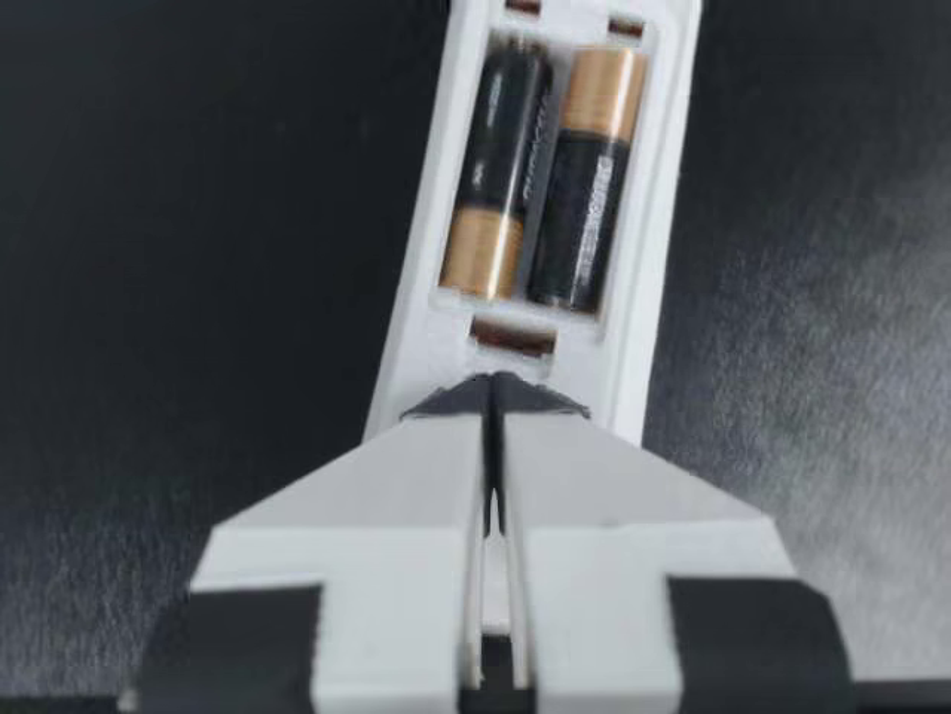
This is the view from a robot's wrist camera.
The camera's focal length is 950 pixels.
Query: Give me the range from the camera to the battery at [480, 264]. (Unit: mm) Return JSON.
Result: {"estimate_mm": 191}
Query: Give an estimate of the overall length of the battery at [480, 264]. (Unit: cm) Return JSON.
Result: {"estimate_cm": 5.2}
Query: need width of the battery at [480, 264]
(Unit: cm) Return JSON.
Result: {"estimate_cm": 1.4}
